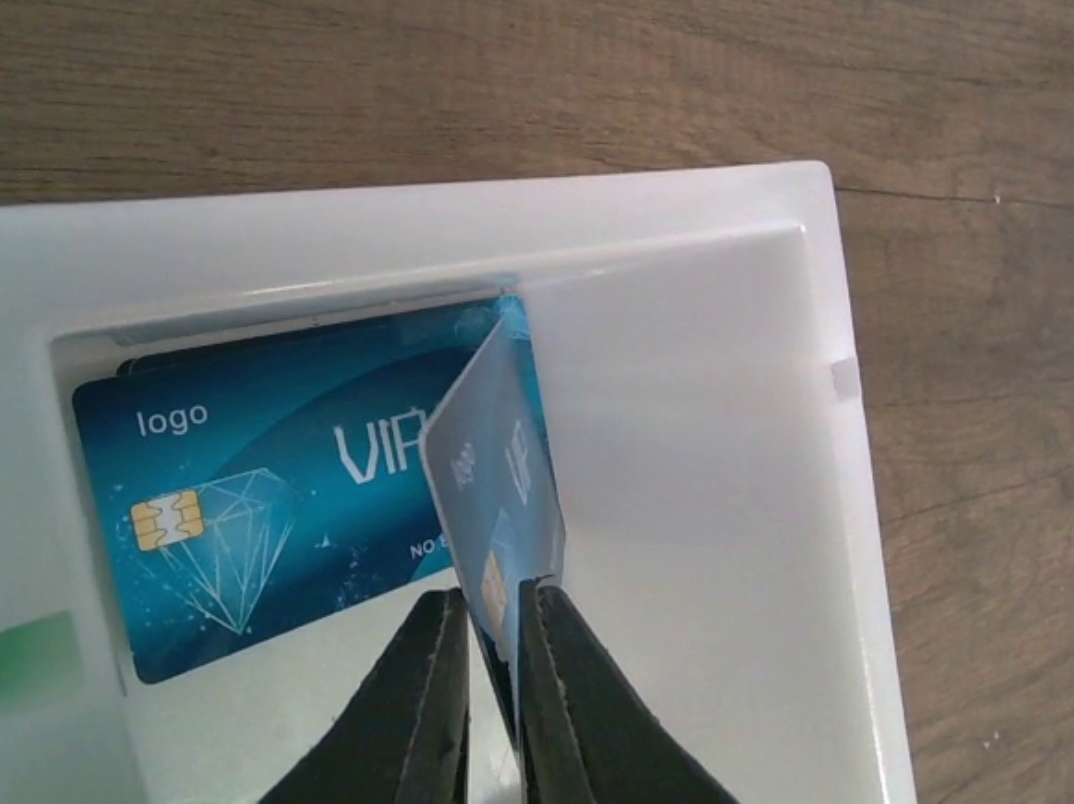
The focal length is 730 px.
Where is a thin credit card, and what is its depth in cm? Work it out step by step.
Position in the image: (263, 490)
Opposite edges: (287, 336), (346, 606)
Size in pixels = sqrt((346 - 287)^2 + (606 - 336)^2) = 276 px
Real size: about 5.5 cm
Depth = focal length * real size / size in pixels = 730 * 5.5 / 276 = 14.5 cm
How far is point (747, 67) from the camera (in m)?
0.225
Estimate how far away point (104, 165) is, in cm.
13.2
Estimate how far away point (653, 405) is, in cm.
14.3
